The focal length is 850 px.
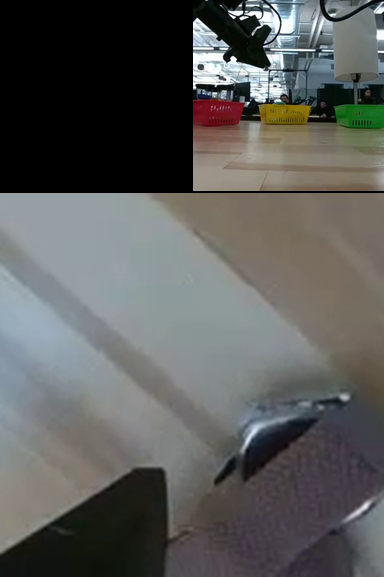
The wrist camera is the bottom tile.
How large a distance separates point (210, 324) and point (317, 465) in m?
0.043

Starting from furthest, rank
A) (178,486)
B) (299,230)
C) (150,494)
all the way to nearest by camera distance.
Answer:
(178,486) → (299,230) → (150,494)

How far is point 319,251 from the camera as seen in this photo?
0.608 feet

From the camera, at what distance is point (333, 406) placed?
0.193m

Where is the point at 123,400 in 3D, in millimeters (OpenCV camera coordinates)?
(-17, 4, 226)

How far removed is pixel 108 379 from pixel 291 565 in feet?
0.219

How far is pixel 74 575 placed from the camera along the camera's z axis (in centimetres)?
7.7

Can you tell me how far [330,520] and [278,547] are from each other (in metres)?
0.015

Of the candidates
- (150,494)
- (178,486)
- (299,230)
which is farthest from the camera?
(178,486)

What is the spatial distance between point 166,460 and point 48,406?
1.39 inches

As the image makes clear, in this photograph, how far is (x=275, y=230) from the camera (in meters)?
0.187

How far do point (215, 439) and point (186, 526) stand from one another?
0.024 metres

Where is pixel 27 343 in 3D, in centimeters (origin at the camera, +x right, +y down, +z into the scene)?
(-4.2, -1.1, 22.7)

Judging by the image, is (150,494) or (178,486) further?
(178,486)

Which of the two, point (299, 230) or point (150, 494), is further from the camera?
point (299, 230)

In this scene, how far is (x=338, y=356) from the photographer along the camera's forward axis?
19.7 centimetres

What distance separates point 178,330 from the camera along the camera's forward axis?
209 mm

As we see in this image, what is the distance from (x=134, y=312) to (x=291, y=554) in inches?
2.75

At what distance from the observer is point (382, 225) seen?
177 millimetres

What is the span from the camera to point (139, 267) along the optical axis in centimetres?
20.4

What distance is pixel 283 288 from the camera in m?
0.193

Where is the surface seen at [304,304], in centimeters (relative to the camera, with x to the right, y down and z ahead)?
(2.6, -1.9, 19.3)
